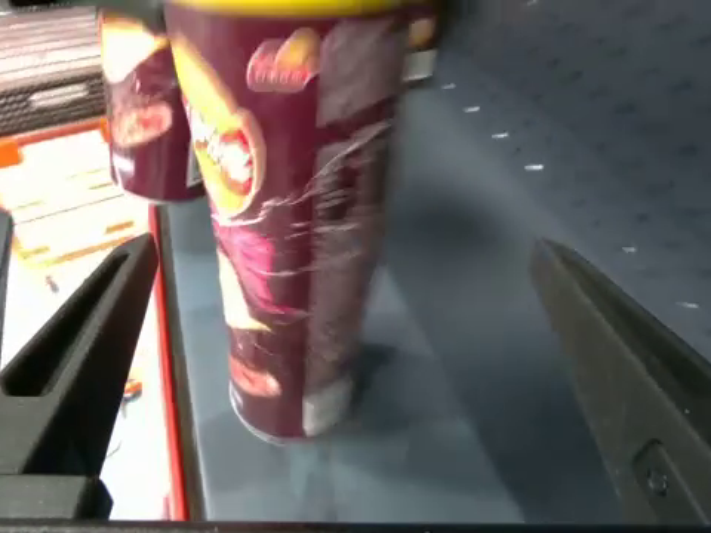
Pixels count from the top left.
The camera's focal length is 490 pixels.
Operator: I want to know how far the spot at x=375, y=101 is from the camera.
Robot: Its depth is about 12.6 cm.
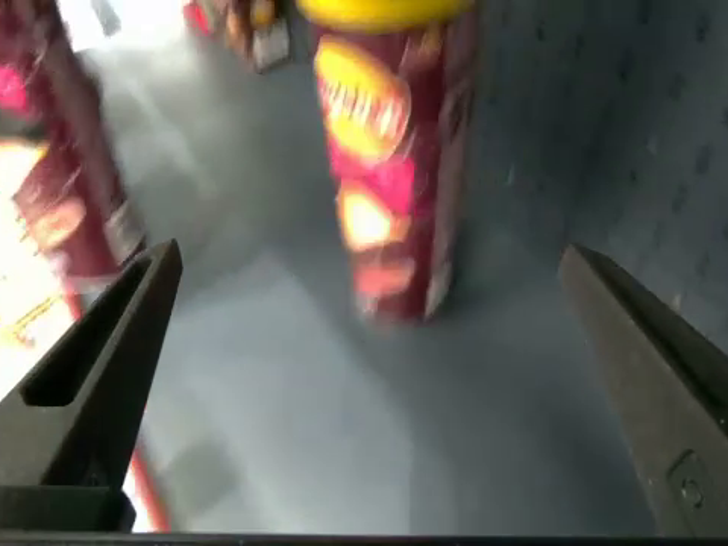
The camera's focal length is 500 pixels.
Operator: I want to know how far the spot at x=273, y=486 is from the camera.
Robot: Its depth is about 28.0 cm.
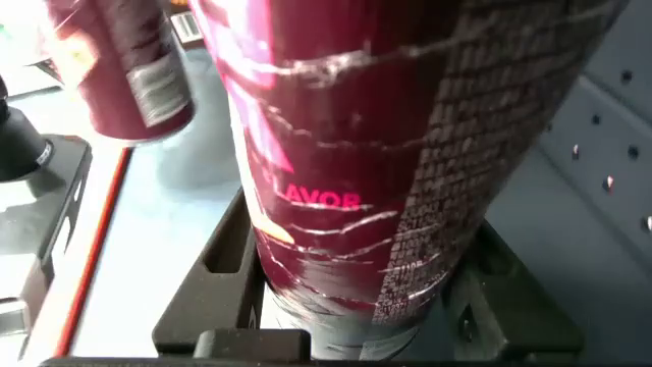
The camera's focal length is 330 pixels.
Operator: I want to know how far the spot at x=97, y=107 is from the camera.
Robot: Its depth is about 17.5 cm.
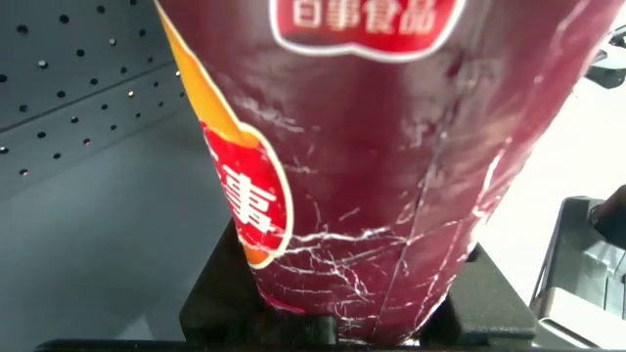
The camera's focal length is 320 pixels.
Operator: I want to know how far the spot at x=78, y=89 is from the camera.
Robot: Its depth is about 24.7 cm.
